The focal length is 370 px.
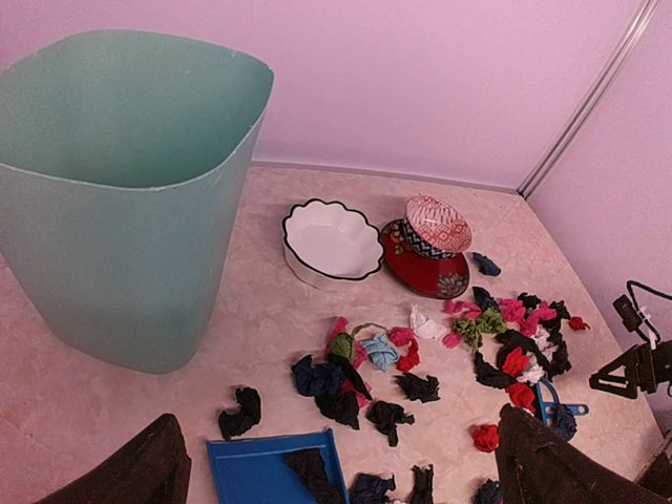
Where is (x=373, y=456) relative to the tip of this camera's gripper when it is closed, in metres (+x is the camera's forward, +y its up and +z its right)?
(0.256, -0.164, 0.037)

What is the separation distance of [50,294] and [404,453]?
1.223ft

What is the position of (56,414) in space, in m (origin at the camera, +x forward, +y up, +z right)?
(0.264, -0.157, -0.273)

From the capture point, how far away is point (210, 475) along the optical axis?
289 millimetres

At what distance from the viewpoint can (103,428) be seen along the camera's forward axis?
27.7 centimetres

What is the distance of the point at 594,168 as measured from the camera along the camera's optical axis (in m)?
0.74

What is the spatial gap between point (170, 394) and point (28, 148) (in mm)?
268

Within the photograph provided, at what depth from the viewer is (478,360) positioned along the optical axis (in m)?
0.47

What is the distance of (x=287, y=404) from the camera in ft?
1.19

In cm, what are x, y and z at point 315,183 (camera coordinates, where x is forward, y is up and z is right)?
(62.4, 11.8, -3.7)

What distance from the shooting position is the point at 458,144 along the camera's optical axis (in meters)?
0.74

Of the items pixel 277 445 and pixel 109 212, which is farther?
pixel 277 445

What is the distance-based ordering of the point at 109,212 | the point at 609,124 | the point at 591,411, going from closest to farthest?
the point at 109,212
the point at 591,411
the point at 609,124

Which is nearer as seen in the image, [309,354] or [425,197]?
[309,354]

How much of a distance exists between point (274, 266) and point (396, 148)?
37.3 centimetres

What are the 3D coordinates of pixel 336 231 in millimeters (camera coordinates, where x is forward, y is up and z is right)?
(545, 31, -1)

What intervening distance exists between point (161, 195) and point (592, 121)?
3.176ft

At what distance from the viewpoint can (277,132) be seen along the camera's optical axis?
0.60m

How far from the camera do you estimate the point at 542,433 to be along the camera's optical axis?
0.07 meters

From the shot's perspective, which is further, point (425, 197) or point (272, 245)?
point (425, 197)

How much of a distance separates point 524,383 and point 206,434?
1.382 ft

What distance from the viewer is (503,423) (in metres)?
0.09

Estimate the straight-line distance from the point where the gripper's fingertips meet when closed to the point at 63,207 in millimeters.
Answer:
161

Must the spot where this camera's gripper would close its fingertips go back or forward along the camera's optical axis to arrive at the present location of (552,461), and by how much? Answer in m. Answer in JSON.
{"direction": "back", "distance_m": 0.029}

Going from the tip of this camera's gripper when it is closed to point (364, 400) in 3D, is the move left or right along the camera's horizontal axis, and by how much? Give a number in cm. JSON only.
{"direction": "right", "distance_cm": 2.9}

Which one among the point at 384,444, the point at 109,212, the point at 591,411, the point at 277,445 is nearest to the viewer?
the point at 109,212

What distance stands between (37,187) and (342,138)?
0.57 meters
